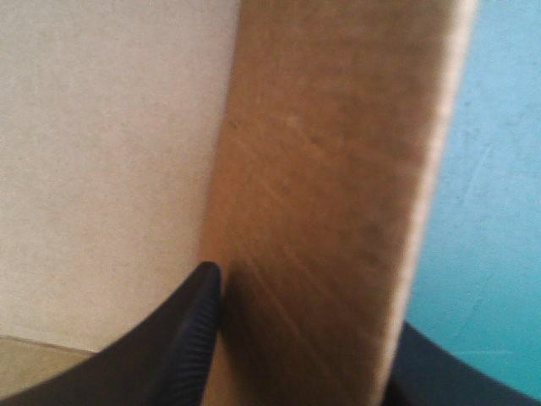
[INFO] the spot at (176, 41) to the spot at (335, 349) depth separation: 86 millimetres
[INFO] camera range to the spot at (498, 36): 151 millimetres
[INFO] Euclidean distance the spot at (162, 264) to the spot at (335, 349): 122 millimetres
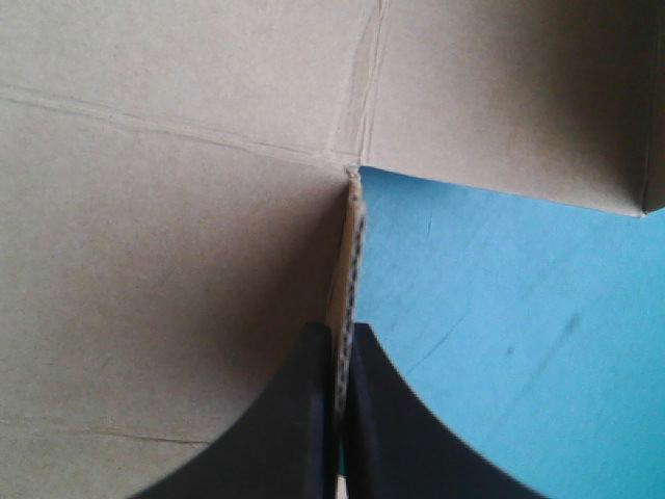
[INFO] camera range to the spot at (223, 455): 69 millimetres
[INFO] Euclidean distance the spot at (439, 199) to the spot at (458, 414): 106 millimetres
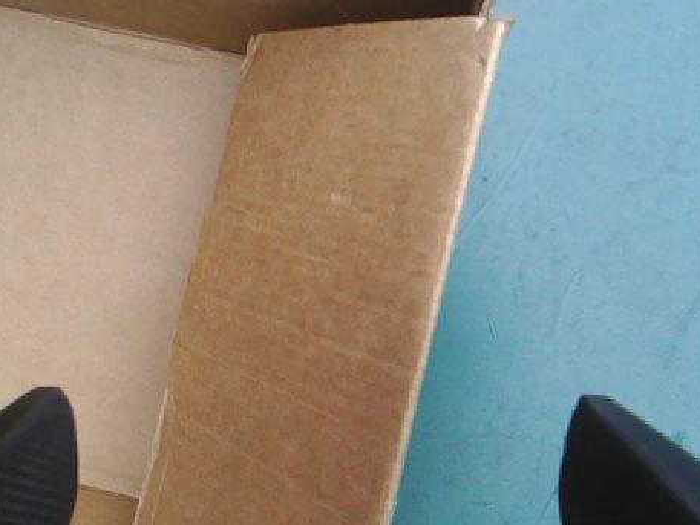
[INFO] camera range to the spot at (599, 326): 284 millimetres
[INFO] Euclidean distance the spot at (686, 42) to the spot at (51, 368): 269 millimetres
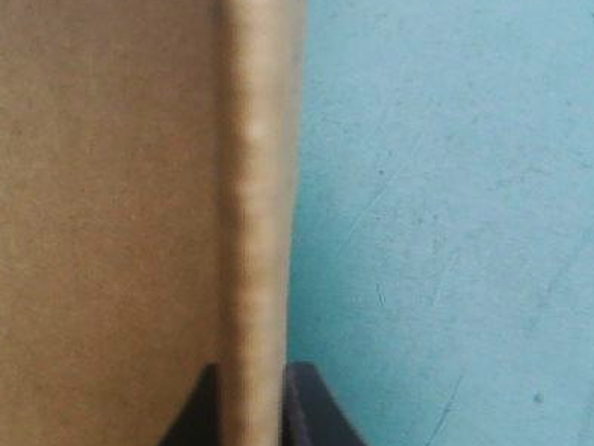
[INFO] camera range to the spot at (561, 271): 329 millimetres
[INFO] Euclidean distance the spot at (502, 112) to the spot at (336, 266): 102 millimetres
